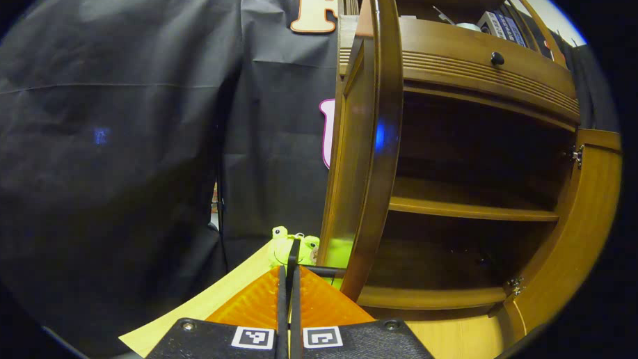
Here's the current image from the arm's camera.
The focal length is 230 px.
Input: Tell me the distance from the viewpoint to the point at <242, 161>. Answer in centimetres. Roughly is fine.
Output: approximately 66 cm
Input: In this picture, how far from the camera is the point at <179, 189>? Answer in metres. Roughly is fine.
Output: approximately 0.51 m
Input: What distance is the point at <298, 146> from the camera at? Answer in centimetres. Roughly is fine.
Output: approximately 67 cm
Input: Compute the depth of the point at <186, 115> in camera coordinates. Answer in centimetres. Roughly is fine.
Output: approximately 47 cm
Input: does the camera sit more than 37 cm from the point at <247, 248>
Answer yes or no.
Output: yes
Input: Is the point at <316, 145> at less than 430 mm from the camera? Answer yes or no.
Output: no
